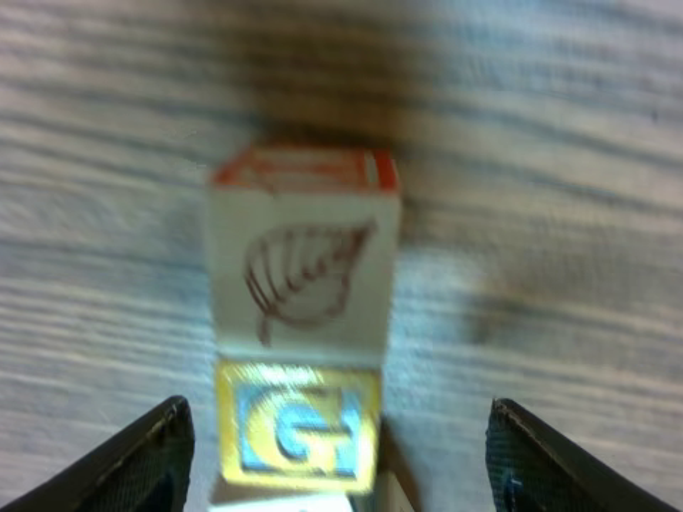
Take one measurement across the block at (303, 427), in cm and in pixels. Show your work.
True span ≈ 2.9 cm
Edge pixels: (219, 422), (377, 432)
Span in pixels = √((377 − 219)² + (432 − 422)²) = 158 px
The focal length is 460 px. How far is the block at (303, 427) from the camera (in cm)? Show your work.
Distance = focal length × true span ÷ span in pixels = 460 × 2.9 ÷ 158 = 8.4 cm
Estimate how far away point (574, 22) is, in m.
0.08
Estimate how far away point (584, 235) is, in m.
0.10
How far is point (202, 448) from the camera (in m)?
0.13
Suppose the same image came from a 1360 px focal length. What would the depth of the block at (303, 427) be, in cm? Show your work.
Distance = focal length × true span ÷ span in pixels = 1360 × 2.9 ÷ 158 = 25.0 cm
